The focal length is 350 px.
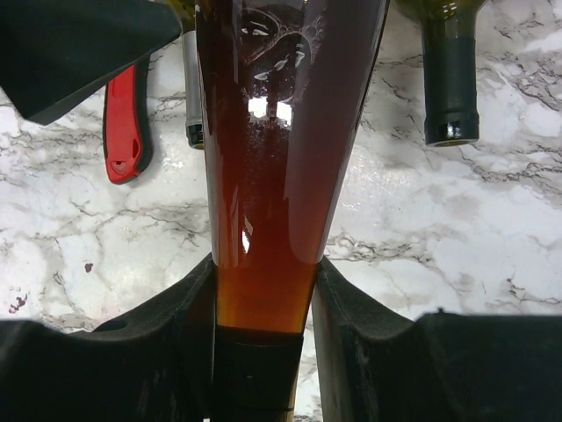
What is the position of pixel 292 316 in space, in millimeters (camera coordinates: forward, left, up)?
(128, -3, -38)

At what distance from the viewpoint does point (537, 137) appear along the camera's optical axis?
27.4cm

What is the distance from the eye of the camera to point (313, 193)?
0.114 metres

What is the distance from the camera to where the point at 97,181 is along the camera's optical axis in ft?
1.036

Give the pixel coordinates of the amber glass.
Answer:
[264,194]

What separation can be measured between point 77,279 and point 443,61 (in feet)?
1.134

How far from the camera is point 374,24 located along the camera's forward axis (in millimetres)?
106

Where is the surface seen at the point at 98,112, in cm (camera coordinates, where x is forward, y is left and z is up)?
(31.4, 17.0, 9.2)

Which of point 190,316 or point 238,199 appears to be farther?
point 238,199

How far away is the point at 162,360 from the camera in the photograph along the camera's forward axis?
0.209 ft

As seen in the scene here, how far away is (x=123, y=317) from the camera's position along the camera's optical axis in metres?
0.081

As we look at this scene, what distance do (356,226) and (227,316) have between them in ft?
0.613

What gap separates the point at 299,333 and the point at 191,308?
0.059 m

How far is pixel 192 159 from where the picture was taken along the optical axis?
30.5 centimetres

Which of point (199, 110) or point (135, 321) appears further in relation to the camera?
point (199, 110)

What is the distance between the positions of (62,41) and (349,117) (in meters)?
0.125

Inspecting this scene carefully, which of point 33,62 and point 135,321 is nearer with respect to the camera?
point 135,321

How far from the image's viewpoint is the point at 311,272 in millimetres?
126
